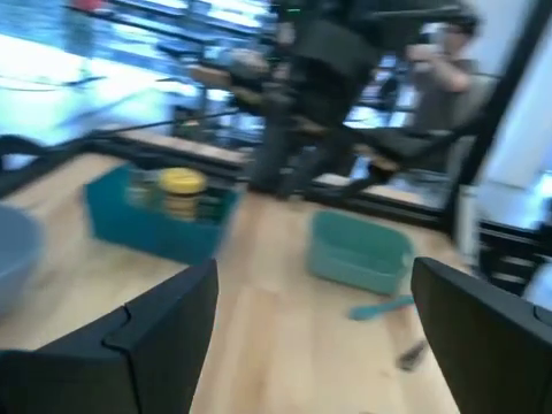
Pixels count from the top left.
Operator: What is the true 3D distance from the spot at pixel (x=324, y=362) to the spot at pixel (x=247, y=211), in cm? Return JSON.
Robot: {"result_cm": 32.3}
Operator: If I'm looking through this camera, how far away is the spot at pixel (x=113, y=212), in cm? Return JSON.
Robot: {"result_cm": 46.4}
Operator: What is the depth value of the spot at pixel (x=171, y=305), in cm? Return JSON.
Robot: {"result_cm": 7.5}
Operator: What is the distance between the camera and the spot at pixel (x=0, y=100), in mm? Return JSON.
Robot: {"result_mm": 3297}
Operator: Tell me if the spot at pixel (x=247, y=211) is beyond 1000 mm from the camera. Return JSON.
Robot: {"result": false}
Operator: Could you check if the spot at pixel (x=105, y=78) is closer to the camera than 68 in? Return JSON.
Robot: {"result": false}
